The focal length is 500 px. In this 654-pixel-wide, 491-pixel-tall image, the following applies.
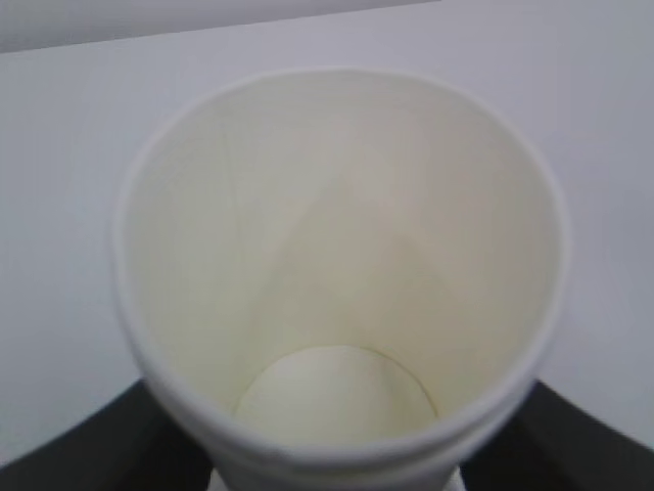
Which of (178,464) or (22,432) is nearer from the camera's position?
(178,464)

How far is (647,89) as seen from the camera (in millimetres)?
278

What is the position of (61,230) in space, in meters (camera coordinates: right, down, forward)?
(-0.105, 0.001, 0.200)

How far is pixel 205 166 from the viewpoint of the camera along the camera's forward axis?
102mm

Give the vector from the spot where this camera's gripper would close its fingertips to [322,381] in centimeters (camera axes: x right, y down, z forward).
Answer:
(-0.4, 1.4, 3.2)

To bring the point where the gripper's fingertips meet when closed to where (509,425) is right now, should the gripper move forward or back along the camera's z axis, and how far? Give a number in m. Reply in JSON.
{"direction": "back", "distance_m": 0.044}

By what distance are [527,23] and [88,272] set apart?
0.326 metres

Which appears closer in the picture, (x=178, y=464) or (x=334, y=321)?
(x=178, y=464)

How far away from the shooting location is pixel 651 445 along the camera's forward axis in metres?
0.133

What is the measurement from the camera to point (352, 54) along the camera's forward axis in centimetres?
32.4

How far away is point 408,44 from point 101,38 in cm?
21.7

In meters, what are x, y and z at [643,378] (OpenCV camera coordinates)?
(0.091, 0.043, 0.146)

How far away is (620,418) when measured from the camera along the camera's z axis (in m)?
0.133

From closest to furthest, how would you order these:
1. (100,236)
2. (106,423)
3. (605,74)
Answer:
(106,423), (100,236), (605,74)

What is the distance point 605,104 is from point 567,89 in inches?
0.89

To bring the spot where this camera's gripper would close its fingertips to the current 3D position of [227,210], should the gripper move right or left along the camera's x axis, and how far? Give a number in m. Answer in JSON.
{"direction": "left", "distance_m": 0.024}

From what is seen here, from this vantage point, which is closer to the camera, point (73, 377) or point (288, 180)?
point (288, 180)

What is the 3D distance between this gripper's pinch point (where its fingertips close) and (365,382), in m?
0.036

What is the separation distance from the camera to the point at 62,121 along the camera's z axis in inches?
10.48

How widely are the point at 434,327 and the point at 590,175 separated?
0.135 metres

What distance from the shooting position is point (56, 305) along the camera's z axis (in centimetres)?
17.1

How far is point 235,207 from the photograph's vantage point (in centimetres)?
11.2

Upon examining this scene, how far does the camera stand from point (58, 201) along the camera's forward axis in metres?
0.214

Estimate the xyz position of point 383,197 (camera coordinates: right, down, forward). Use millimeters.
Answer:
(13, -7, 118)

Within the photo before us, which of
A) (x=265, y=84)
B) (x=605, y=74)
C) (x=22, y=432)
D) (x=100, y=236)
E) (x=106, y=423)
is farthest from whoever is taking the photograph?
(x=605, y=74)

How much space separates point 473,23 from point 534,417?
33.8 cm
